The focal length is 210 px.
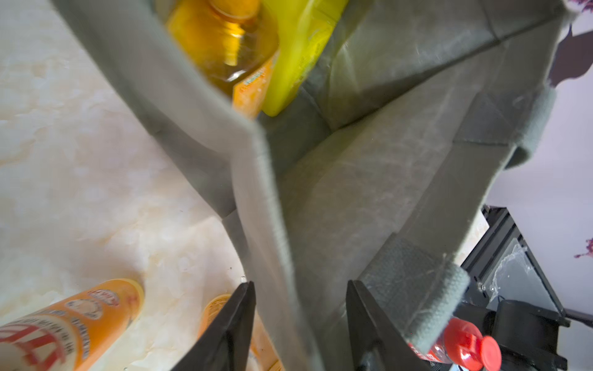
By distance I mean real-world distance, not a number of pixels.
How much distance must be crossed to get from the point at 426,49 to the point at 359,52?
0.268 feet

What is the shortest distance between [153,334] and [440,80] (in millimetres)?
386

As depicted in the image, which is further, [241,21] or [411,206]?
[241,21]

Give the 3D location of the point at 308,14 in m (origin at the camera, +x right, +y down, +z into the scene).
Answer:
(0.009, -0.142, 0.191)

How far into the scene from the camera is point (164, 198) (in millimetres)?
278

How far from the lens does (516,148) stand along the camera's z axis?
4.29 inches

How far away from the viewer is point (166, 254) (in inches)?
10.43

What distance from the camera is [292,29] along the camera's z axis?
0.203 m

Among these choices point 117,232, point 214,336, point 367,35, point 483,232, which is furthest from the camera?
point 483,232

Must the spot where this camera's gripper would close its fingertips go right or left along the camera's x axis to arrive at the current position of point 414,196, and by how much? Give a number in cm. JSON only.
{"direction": "right", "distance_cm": 7.1}

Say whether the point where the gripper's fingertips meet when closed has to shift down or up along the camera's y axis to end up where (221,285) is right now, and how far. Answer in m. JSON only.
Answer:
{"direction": "down", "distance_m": 0.085}

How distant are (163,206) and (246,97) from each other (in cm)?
18.7

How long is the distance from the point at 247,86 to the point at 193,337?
0.929 feet

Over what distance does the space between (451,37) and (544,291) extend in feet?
2.384

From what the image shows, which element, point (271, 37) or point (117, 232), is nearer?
point (271, 37)

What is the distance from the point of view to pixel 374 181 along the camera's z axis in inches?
6.03

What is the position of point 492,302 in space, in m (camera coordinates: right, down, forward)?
(0.419, 0.252, 0.448)

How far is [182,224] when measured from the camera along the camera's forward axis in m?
0.278

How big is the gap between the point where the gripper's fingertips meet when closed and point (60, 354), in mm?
142

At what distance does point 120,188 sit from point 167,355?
197mm

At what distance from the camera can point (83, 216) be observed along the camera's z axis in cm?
24.4

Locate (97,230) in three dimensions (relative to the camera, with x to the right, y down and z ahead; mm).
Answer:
(-240, 58, 246)

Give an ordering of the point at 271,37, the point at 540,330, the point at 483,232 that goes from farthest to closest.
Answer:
the point at 483,232 → the point at 540,330 → the point at 271,37

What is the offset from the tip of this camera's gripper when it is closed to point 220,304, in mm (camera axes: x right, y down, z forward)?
(-98, 97, 161)

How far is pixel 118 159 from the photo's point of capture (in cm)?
26.9

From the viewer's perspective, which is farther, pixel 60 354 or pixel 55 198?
pixel 55 198

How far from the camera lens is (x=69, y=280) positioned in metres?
0.228
